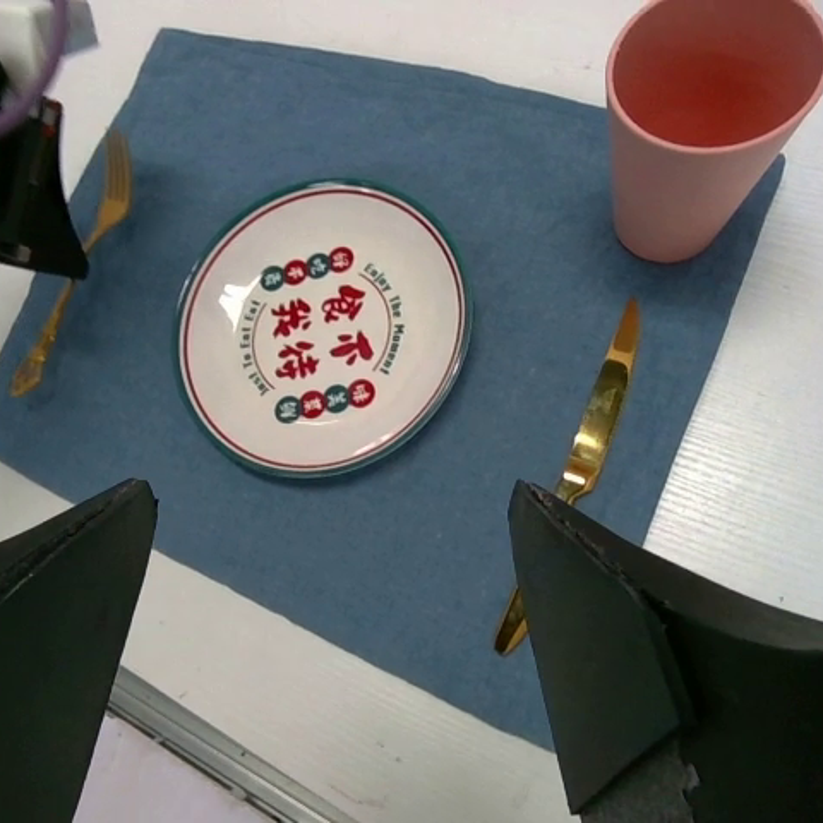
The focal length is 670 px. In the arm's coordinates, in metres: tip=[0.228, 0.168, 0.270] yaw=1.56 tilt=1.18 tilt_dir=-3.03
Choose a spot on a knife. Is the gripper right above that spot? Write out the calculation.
Knife: pixel (592, 429)
Where the gripper would land: (474, 568)
Gap right in the picture ≈ 0.070 m
Gap up in the picture ≈ 0.077 m
Picture right, in the arm's axes = (cos(yaw), sin(yaw)) = (cos(1.56), sin(1.56)) = (0.011, 1.000)
Picture up, in the arm's axes = (-sin(yaw), cos(yaw)) = (-1.000, 0.011)
Move = gap right × picture right + gap up × picture up = 0.070 × (0.011, 1.000) + 0.077 × (-1.000, 0.011) = (-0.076, 0.071) m
Goal = tip + move = (0.228, 0.168) + (-0.076, 0.071) = (0.152, 0.239) m
Length of the move = √((-0.076)² + 0.071²) = 0.104 m
Lined up (within 0.02 m)? 0.104 ≥ 0.02, so no
